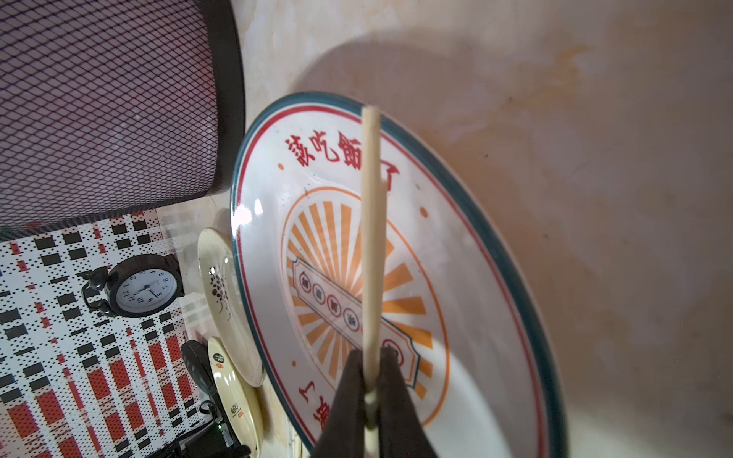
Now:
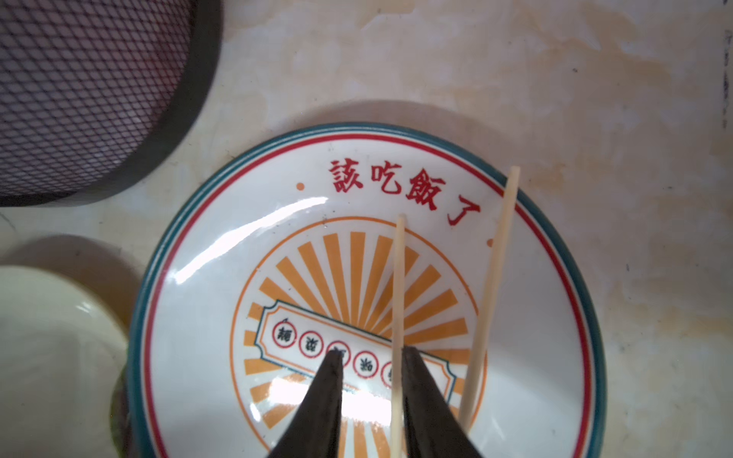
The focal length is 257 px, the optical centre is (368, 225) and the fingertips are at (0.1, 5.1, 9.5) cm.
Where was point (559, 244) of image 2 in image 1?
[475, 215]
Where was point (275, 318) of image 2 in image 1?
[299, 270]
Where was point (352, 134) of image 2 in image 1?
[283, 112]
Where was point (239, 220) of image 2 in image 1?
[262, 199]
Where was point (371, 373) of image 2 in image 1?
[355, 328]
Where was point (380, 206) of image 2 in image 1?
[332, 175]
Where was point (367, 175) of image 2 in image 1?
[312, 147]
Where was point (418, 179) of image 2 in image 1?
[343, 143]
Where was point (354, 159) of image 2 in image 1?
[295, 135]
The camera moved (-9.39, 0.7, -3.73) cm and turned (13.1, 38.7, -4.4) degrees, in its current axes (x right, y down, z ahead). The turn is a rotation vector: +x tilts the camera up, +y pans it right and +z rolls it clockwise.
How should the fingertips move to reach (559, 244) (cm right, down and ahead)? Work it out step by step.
In image 1: (475, 215)
Lens distortion: small
Without the rotation = (475, 215) rotated by (-13.1, -38.7, 4.4) degrees = (292, 277)
Shift in x = 292 - 559 = -267 px
Pixels from centre = 292 - 368 = -76 px
Depth = (focal length · move right - pixels from centre · move ahead) / shift = (257 · (-9.39) - (-76) · (-3.73)) / (-267) = (-2413.23 - 283.48) / (-267) = -2696.71 / (-267) = 10.1 cm
Right of the camera = (x - centre x) · depth / focal length = (559 - 368) · 10.1 / 257 = 7.5 cm
Down from the camera = (y - centre y) · depth / focal length = (244 - 225) · 10.1 / 257 = 0.7 cm
Offset = (right, down, depth) - fingertips = (7.5, 0.7, 10.1) - (0.1, 5.1, 9.5) = (7.4, -4.4, 0.6) cm
Between the fingers? no
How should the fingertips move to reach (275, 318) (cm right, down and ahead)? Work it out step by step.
In image 1: (299, 270)
Lens distortion: small
Without the rotation = (299, 270) rotated by (-13.1, -38.7, 4.4) degrees = (-22, 372)
Shift in x = -22 - 275 = -297 px
Pixels from centre = -22 - 368 = -390 px
Depth = (focal length · move right - pixels from centre · move ahead) / shift = (257 · (-9.39) - (-390) · (-3.73)) / (-297) = (-2413.23 - 1454.7) / (-297) = -3867.93 / (-297) = 13.0 cm
Right of the camera ≈ -4.7 cm
Down from the camera ≈ 4.4 cm
Offset = (right, down, depth) - fingertips = (-4.7, 4.4, 13.0) - (0.1, 5.1, 9.5) = (-4.8, -0.7, 3.5) cm
Between the fingers? no
